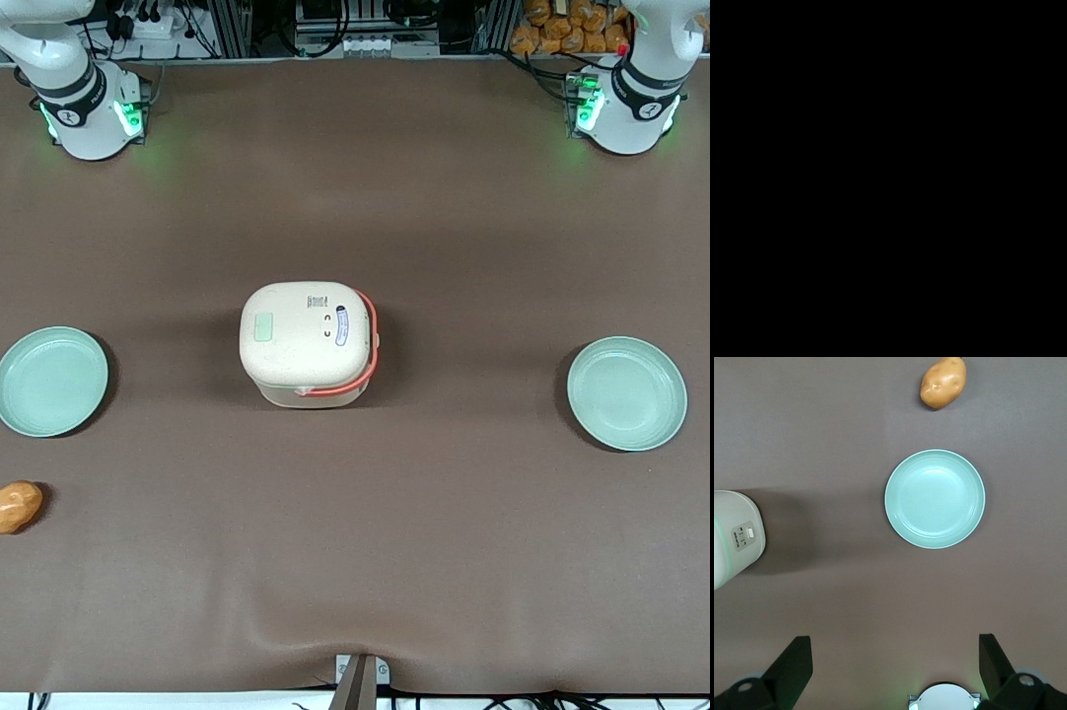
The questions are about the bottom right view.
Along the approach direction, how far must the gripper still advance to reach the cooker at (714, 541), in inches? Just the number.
11.3
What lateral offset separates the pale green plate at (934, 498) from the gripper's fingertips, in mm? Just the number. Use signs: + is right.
45
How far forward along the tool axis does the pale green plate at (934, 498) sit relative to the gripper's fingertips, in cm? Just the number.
43.3
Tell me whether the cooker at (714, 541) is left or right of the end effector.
left
